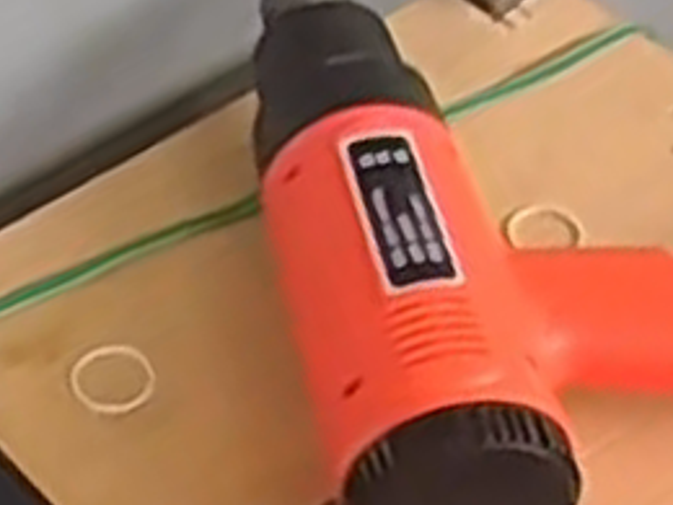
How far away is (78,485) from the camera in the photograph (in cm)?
56.6

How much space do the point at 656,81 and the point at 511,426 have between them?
0.859 feet

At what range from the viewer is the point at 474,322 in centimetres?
53.3

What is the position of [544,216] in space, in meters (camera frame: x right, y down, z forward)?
(0.079, -0.014, 0.666)

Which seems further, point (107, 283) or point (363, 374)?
point (107, 283)

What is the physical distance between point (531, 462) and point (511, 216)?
0.173 m

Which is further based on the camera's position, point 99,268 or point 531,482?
point 99,268

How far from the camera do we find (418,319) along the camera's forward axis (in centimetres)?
53.0

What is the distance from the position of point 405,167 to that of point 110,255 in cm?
12.4

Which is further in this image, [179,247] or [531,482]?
[179,247]

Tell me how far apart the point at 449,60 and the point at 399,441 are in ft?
0.903

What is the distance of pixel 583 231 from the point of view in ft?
2.213

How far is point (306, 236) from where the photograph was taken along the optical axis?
584 mm

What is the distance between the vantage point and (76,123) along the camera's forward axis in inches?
28.06

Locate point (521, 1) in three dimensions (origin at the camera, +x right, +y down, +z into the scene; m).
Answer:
(0.080, -0.108, 0.767)

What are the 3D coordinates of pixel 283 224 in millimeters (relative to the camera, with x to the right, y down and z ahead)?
(-18, -10, 597)

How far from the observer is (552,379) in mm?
548

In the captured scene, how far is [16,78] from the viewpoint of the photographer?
682 millimetres

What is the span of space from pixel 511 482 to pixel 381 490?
38 millimetres

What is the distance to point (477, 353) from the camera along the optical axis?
1.712 feet
